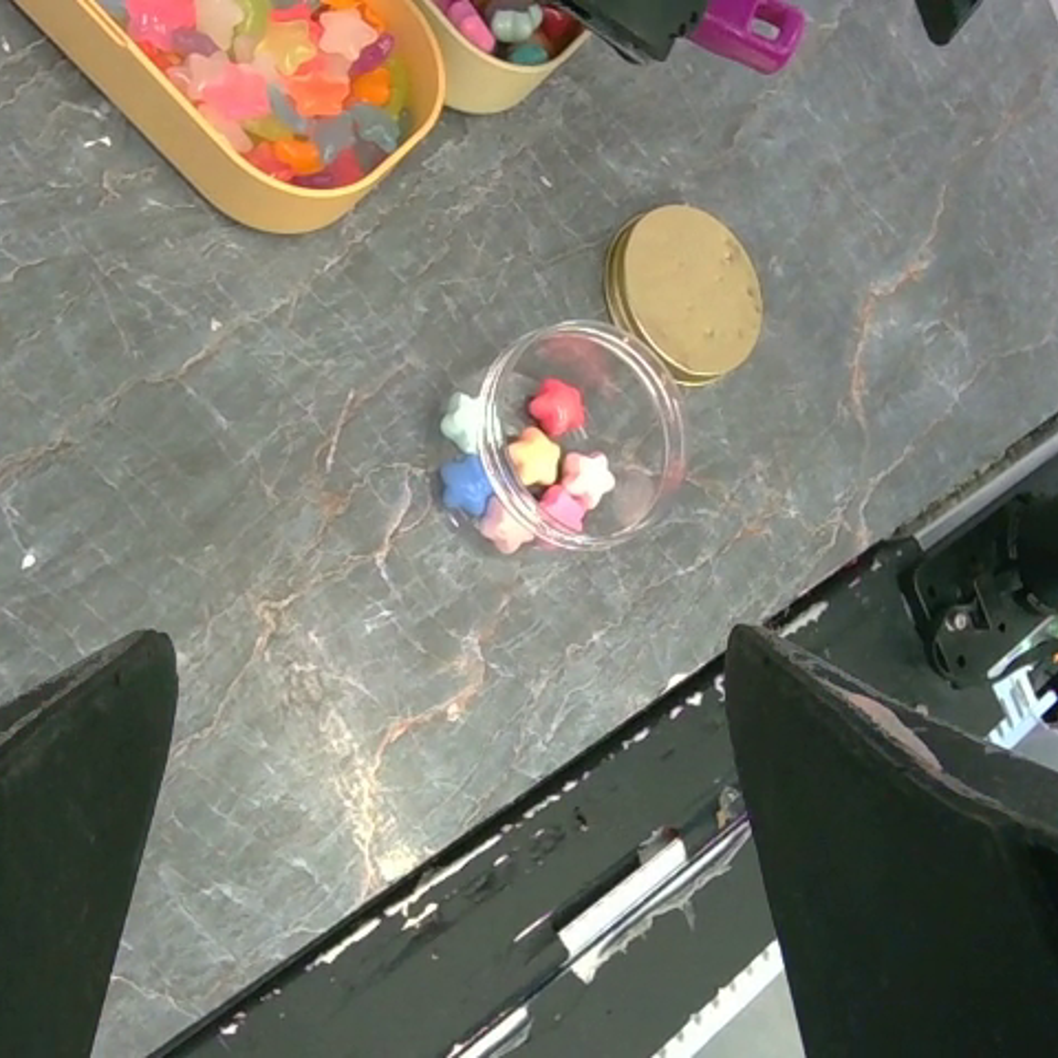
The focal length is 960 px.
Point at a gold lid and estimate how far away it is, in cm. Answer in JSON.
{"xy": [679, 270], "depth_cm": 43.7}
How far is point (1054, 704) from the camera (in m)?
0.531
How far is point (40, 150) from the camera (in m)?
0.326
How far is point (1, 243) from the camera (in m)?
0.316
